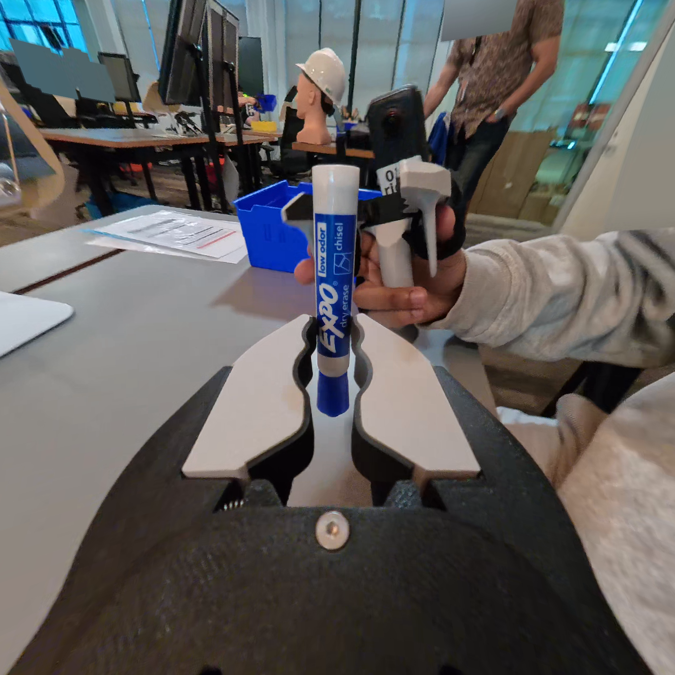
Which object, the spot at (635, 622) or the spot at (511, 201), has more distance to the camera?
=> The spot at (511, 201).
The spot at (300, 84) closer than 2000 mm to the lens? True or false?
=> True.
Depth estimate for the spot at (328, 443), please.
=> Roughly 232 mm.
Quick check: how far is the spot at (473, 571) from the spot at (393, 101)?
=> Roughly 287 mm.
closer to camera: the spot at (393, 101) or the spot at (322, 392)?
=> The spot at (322, 392).
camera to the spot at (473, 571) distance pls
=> Roughly 45 mm.
